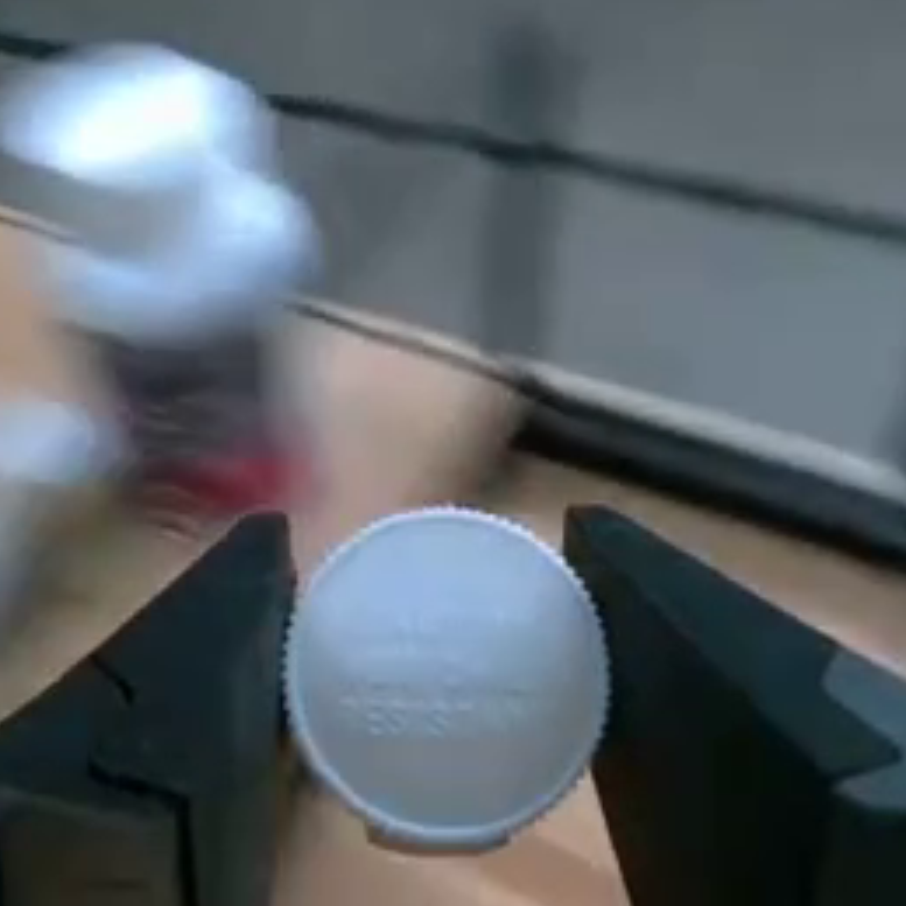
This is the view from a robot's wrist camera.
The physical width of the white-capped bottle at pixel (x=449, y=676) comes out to 2.6 centimeters.
